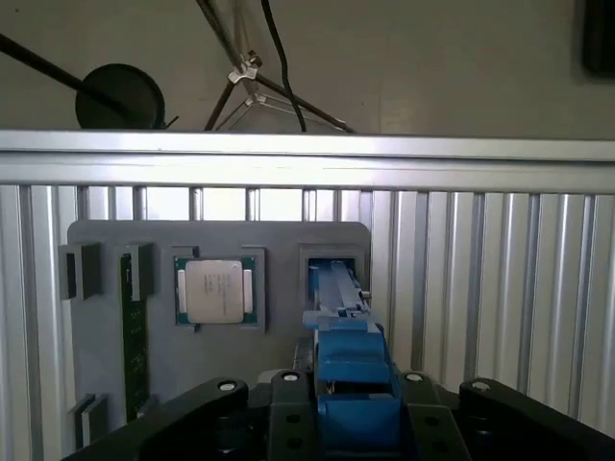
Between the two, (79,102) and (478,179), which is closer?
(478,179)

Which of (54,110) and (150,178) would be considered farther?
(54,110)

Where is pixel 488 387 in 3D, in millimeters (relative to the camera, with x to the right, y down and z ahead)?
(53, 44, 110)

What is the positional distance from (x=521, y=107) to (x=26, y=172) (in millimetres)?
1174

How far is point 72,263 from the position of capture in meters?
0.24

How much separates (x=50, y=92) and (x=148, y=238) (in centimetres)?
105.0

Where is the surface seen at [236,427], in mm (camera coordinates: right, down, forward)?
(-19, 52, 103)

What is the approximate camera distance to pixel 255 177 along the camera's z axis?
26.3 centimetres

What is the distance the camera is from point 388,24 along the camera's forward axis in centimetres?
104.4

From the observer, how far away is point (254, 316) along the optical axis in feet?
0.83

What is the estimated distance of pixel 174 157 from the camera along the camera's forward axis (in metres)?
0.26

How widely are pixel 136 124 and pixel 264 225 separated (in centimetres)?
88.4

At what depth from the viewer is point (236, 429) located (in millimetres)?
103

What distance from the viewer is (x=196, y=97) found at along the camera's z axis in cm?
102.5

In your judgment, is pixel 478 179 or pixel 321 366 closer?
pixel 321 366

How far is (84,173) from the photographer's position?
26.0cm

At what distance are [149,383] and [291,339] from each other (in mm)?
104
